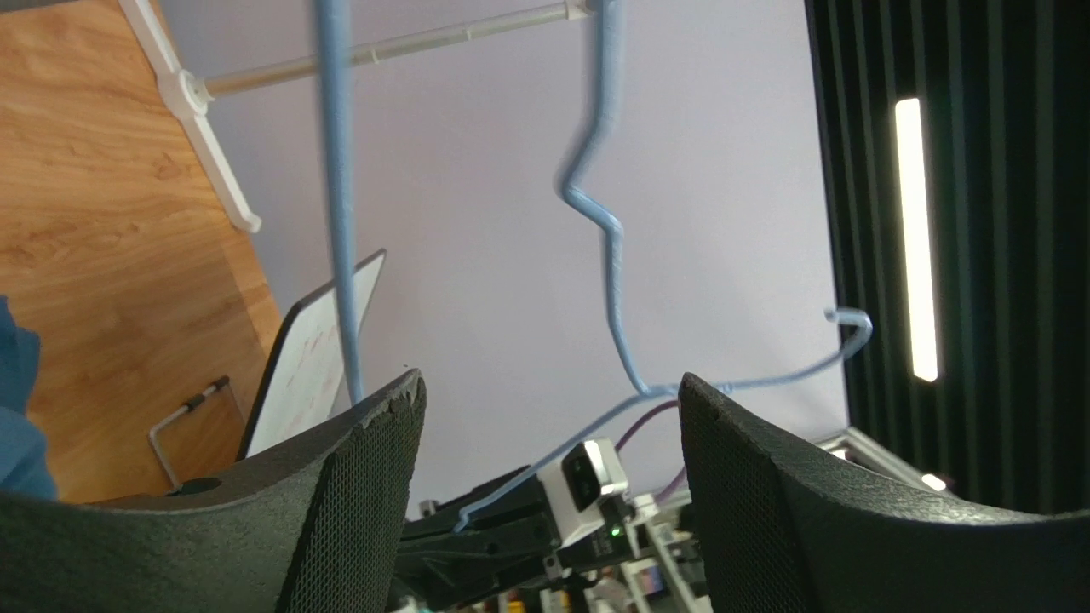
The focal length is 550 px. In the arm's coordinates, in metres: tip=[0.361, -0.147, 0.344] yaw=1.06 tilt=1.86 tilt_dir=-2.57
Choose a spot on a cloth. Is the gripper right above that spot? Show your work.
Cloth: pixel (24, 473)
Spot straight below the gripper: left of the picture
Error right in the picture ≈ -0.048 m (measured parallel to the ground, though from here the point appears right of the landing spot)
Error up in the picture ≈ 0.120 m
Picture right, in the arm's axes = (cos(yaw), sin(yaw)) = (cos(1.06), sin(1.06)) = (0.489, 0.872)
Picture up, in the arm's axes = (-sin(yaw), cos(yaw)) = (-0.872, 0.489)
Move = error right × picture right + error up × picture up = -0.048 × (0.489, 0.872) + 0.120 × (-0.872, 0.489) = (-0.128, 0.017) m
Goal = tip + move = (0.361, -0.147) + (-0.128, 0.017) = (0.233, -0.130) m
Distance to move = √((-0.128)² + 0.017²) = 0.129 m
Lined up (within 0.02 m)? 0.129 ≥ 0.02, so no
